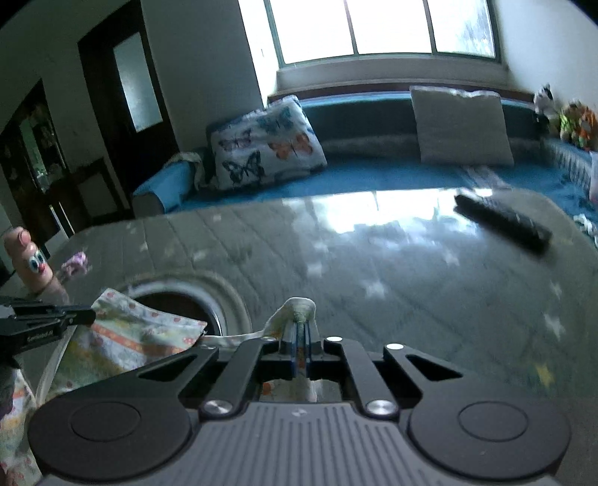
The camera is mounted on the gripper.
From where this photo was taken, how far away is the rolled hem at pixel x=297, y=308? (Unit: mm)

Approx. 156 millimetres

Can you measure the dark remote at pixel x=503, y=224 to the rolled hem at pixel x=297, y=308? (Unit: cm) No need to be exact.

Approx. 32 centimetres

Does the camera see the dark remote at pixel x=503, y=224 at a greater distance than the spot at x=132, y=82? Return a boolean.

False

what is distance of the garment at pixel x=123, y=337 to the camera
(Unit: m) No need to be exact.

Approx. 0.27 metres

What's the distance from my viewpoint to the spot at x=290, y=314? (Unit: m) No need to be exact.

Approx. 0.16 metres

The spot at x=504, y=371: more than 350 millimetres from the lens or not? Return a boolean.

False

